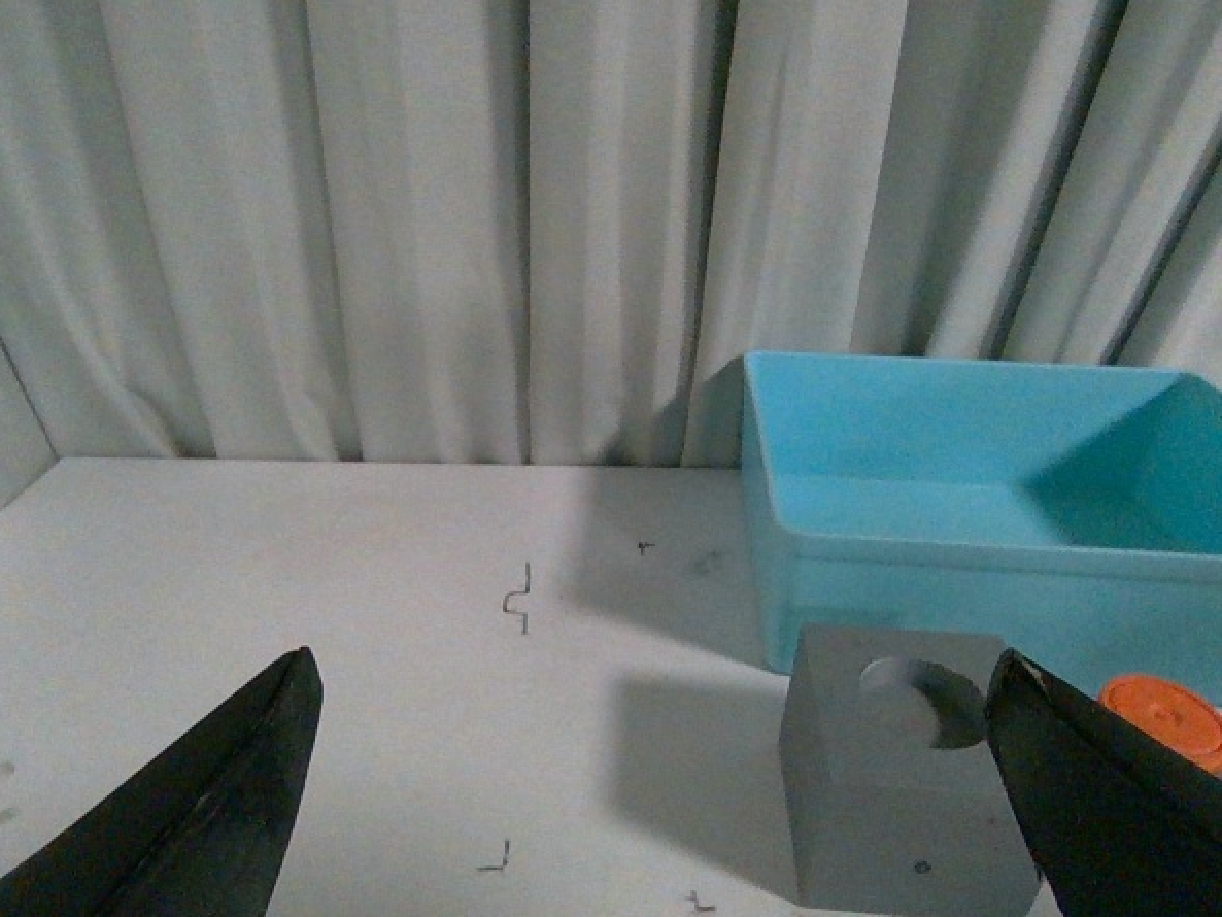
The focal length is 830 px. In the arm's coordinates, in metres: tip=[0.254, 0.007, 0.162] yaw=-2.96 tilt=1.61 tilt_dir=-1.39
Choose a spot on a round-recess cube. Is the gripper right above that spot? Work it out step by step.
Round-recess cube: at (893, 794)
Where the gripper would land: below the picture
Offset right in the picture ≈ 0.118 m
Offset up in the picture ≈ 0.135 m
Picture right, in the arm's axes = (cos(yaw), sin(yaw)) = (cos(-2.96), sin(-2.96)) = (-0.984, -0.181)
Picture up, in the arm's axes = (-sin(yaw), cos(yaw)) = (0.181, -0.984)
Move = offset right × picture right + offset up × picture up = 0.118 × (-0.984, -0.181) + 0.135 × (0.181, -0.984) = (-0.092, -0.154) m
Target = tip + move = (0.254, 0.007) + (-0.092, -0.154) = (0.162, -0.147) m
Distance to move = √((-0.092)² + (-0.154)²) = 0.179 m
Lined up (within 0.02 m)? 0.179 ≥ 0.02, so no
